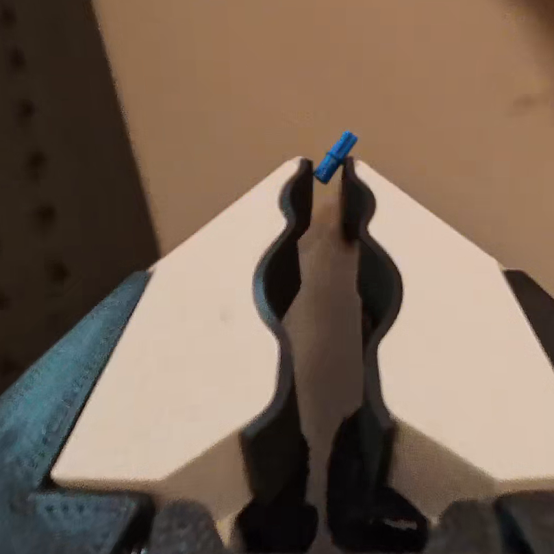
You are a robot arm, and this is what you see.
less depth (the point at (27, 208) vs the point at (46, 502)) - The point at (46, 502)
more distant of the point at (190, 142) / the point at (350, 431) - The point at (190, 142)
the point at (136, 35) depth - 0.220 meters
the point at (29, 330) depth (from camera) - 0.187 meters
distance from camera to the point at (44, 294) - 0.187 meters
